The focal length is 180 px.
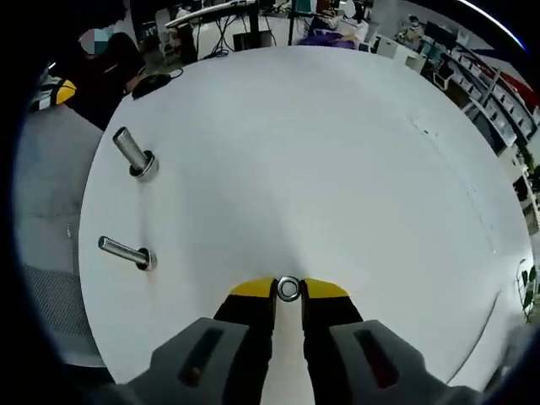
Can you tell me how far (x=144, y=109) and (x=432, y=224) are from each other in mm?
500

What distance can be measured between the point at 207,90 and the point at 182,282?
0.296 metres

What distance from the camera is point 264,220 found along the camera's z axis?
145mm

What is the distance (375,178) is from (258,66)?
1.104 ft

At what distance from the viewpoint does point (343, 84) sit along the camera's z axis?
27.2 cm

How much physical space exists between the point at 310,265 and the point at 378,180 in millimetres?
115

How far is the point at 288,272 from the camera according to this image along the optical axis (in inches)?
4.99

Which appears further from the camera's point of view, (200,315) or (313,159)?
(313,159)

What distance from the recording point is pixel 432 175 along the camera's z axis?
0.180 m

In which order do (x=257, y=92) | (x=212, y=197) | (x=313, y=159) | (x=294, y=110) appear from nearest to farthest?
(x=212, y=197)
(x=313, y=159)
(x=294, y=110)
(x=257, y=92)

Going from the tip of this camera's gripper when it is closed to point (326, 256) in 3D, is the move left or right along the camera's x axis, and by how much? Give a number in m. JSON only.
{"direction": "right", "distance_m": 0.024}

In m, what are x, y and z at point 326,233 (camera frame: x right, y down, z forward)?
(0.038, 0.026, 0.142)

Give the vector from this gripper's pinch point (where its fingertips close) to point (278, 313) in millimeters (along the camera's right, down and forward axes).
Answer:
(-13, 26, -15)

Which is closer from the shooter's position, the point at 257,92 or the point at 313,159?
the point at 313,159

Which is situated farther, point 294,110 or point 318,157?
point 294,110

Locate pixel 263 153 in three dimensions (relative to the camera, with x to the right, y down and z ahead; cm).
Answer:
(-1.8, -5.0, 17.8)

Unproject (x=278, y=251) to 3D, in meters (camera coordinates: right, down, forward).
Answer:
(-0.002, 0.038, 0.134)

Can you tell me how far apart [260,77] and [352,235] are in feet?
1.009

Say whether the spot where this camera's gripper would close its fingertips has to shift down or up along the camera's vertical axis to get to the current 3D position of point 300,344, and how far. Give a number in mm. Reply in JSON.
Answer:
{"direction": "down", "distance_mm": 51}

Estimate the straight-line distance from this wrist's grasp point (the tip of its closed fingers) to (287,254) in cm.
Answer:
1.7

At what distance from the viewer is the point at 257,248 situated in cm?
13.5

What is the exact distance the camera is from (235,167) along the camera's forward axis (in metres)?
0.169

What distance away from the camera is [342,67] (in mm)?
327

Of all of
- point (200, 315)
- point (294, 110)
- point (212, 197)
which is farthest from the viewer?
point (294, 110)

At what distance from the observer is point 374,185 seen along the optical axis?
0.166m

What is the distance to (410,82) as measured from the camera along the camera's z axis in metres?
0.375

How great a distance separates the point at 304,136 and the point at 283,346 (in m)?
0.205
